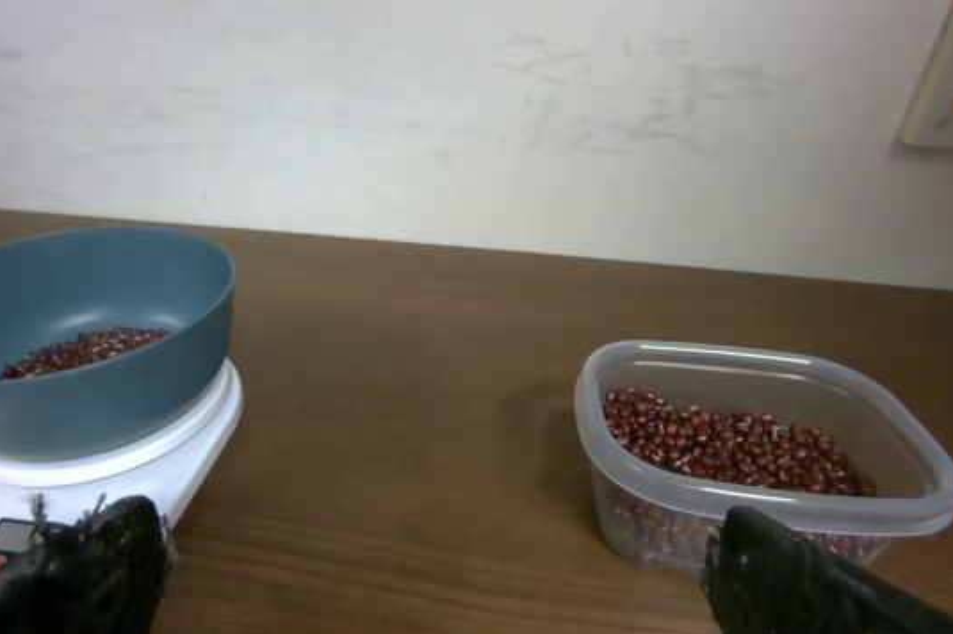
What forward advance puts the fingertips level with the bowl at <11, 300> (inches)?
9.6 inches

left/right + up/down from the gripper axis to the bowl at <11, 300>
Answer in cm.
Left 26.2 centimeters, down 6.1 centimeters

